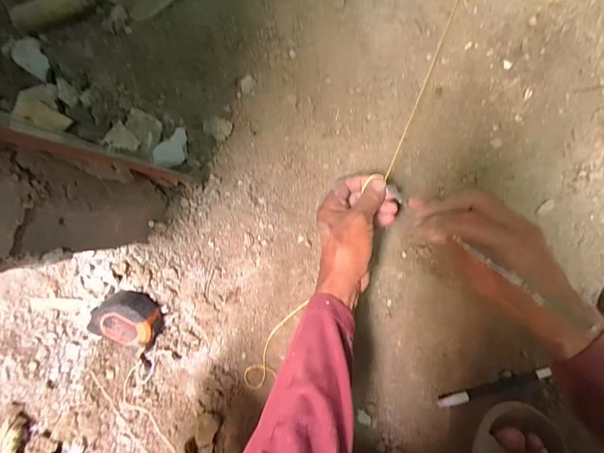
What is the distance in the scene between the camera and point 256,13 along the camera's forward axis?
20.54 inches

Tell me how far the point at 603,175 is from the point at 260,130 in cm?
45.6

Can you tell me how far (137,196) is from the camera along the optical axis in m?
0.426

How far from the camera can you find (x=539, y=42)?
45.5cm

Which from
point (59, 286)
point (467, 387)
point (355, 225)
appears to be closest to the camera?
point (355, 225)

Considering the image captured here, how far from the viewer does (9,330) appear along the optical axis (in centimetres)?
62.8

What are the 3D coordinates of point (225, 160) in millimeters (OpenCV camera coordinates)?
(-115, -99, 536)

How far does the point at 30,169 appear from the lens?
295 mm

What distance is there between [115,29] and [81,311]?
45.6cm

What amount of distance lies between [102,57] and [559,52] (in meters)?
0.662

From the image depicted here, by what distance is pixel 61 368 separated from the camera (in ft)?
2.004

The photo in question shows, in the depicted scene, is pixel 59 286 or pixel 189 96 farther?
pixel 59 286

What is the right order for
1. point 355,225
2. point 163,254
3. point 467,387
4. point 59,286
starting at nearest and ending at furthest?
point 355,225, point 467,387, point 163,254, point 59,286

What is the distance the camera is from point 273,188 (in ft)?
1.716

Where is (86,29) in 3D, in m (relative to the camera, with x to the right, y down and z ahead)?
(-0.348, -0.318, 0.586)

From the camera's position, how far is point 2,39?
24.16 inches

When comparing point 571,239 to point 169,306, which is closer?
point 571,239

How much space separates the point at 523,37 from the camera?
45.6 centimetres

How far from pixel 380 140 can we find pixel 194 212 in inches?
11.09

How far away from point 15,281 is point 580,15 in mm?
911

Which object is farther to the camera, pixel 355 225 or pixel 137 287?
pixel 137 287

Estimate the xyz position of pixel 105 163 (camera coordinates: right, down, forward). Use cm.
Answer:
(-18.6, -6.0, 34.3)

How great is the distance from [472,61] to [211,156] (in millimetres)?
384
